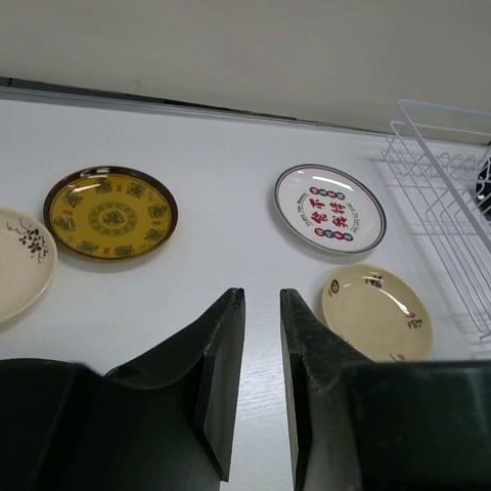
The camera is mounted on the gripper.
> Taking the gripper as zero, is the dark sprig's sideways error toward the camera's left or right?
left
> If you stood opposite the camera facing the lens, which side is the yellow patterned plate located at column 109, row 213 on, right or left?
right
> Is the strip of image to the left of the dark sprig narrower than the strip to its right?
yes
